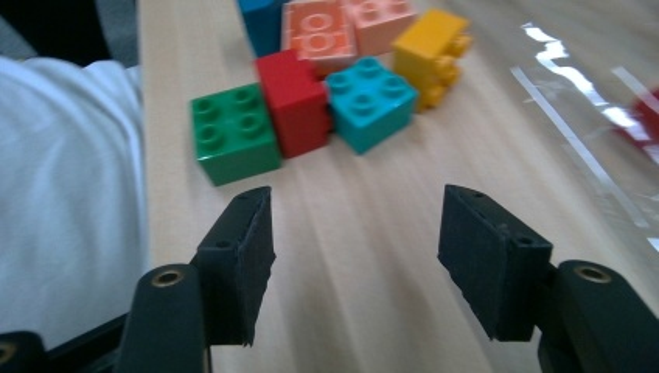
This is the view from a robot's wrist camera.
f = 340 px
The segment joining the orange-pink brick near (317, 34) and the yellow brick near (431, 58) has a length of 58 millimetres.
In camera coordinates, the red brick near (292, 101) has a depth of 127 millimetres.
Taking the green brick near (235, 131) as the reference, the paler pink brick near (381, 17) is farther away by 33 millimetres.
The orange-pink brick near (317, 34) appears at a camera distance of 162 millimetres.
Looking through the camera, point (247, 215) is about 80 millimetres away.
Measured from the camera, the yellow brick near (431, 58) is 134 millimetres away.
The range from the camera to the teal brick near (370, 101) is 137 millimetres.
